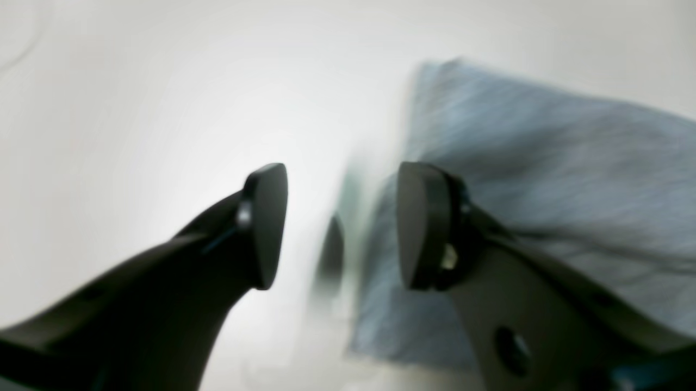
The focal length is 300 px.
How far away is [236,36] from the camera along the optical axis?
0.628 ft

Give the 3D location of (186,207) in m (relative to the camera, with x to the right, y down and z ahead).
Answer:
(-0.108, 0.006, 0.191)

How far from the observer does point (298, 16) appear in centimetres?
19.2

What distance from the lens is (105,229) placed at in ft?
0.624

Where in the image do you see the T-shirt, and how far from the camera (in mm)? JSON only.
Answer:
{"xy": [545, 178], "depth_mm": 187}

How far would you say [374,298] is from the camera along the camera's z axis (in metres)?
0.182

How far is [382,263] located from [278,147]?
0.100 meters

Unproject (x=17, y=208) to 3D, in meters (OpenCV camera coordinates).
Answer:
(-0.221, 0.006, 0.189)

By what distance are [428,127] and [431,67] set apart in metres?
0.040

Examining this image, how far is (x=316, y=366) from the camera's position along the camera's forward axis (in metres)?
0.191

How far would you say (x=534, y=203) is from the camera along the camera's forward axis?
7.25 inches

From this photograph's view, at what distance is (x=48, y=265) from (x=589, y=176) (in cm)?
35.7

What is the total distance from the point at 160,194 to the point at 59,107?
88mm

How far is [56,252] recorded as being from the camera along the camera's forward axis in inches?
7.47

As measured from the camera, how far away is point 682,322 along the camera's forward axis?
0.592ft
